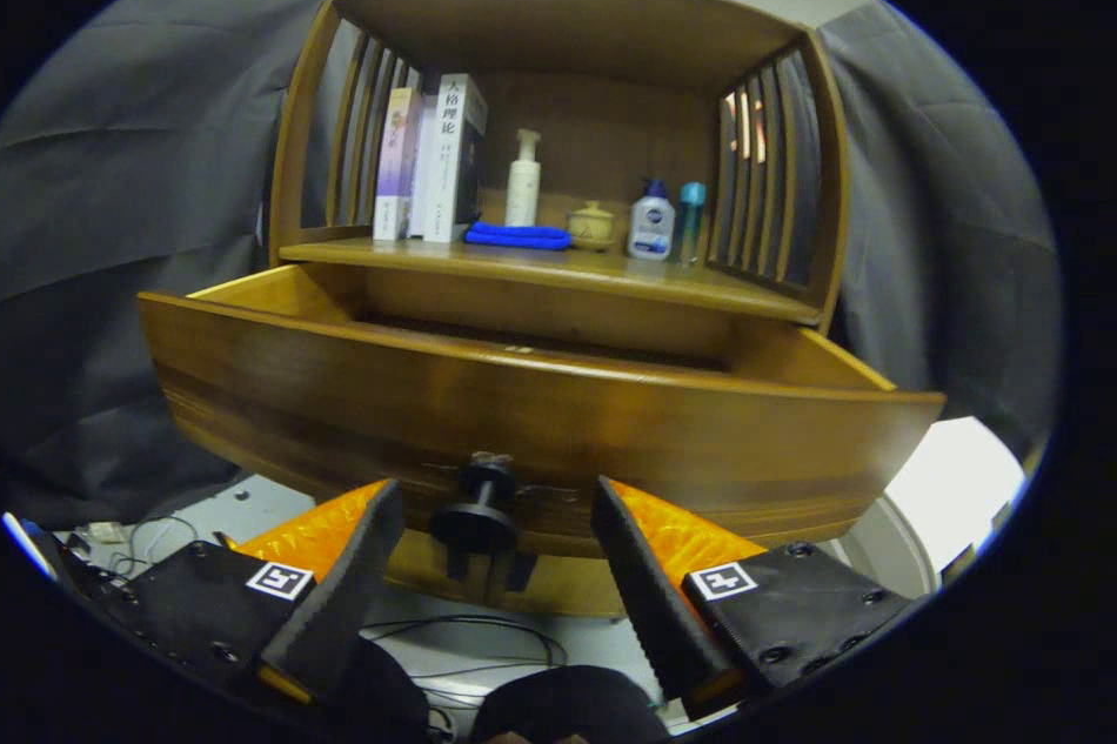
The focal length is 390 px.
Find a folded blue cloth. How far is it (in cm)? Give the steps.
Pixel: (516, 236)
Opposite edges: (466, 232), (570, 240)
Size in pixels = √((570 - 466)² + (240 - 232)²) = 104 px
True size ≈ 13.4 cm
Depth = focal length × true size / size in pixels = 390 × 13.4 / 104 = 50.2 cm
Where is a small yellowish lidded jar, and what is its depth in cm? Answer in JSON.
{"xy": [593, 226], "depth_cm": 52.2}
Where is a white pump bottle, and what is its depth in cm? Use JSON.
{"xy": [522, 179], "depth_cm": 50.5}
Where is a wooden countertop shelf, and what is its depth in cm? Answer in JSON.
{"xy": [555, 267], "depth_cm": 32.7}
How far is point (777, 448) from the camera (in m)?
0.129
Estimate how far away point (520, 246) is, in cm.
48.1
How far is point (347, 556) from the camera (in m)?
0.084
